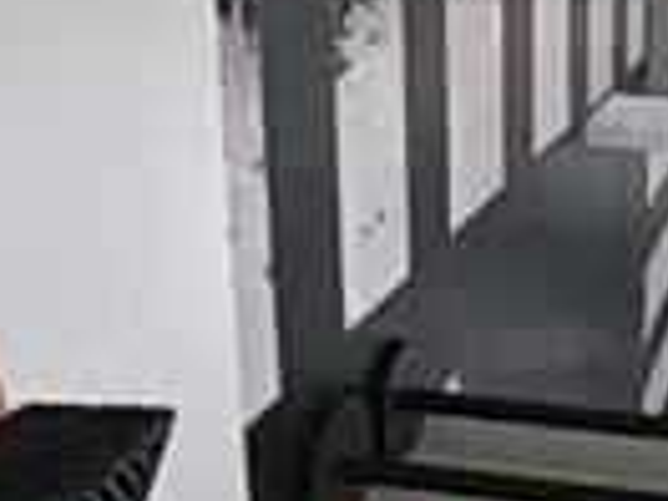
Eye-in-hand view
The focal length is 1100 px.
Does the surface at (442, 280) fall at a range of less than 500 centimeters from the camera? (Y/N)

Y

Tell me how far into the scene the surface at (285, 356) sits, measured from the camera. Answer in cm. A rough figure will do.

243

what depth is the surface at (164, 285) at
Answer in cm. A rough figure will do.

62

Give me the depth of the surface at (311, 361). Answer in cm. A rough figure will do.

255

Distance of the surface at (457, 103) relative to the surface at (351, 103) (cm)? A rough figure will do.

74

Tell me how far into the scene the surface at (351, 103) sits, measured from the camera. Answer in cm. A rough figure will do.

260

